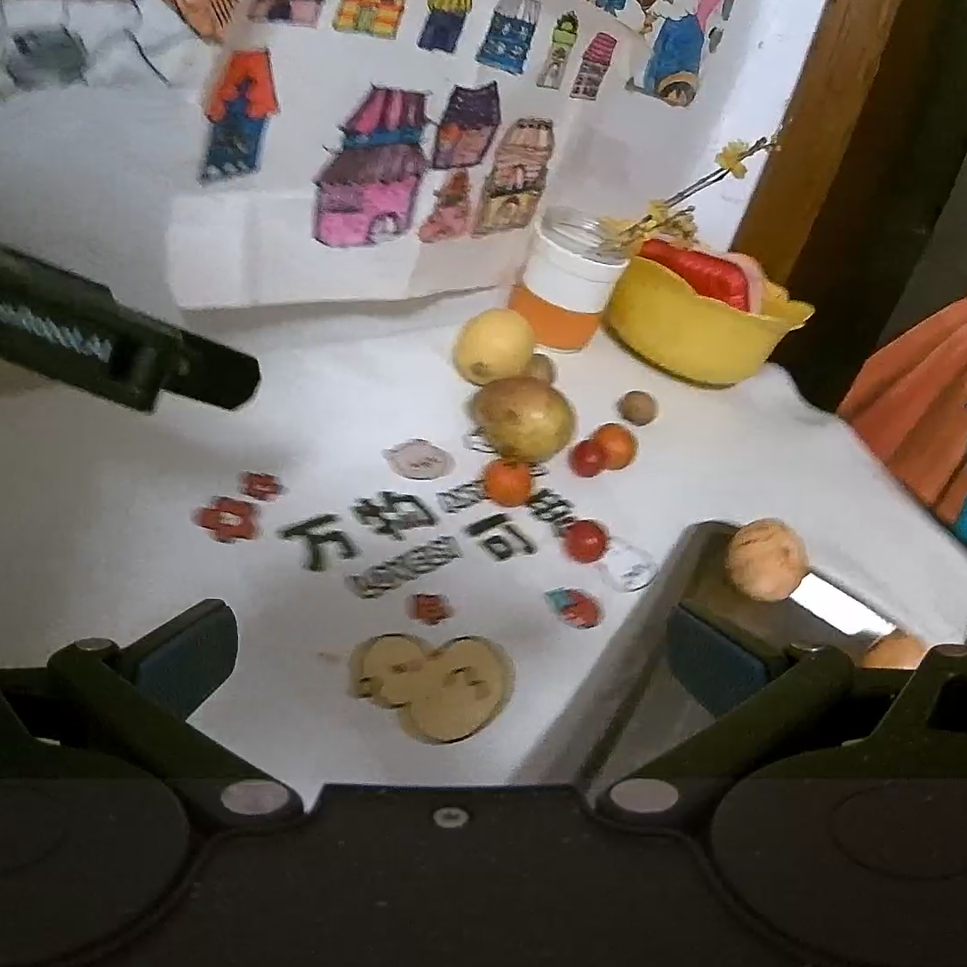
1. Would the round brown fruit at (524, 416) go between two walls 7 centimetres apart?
Yes.
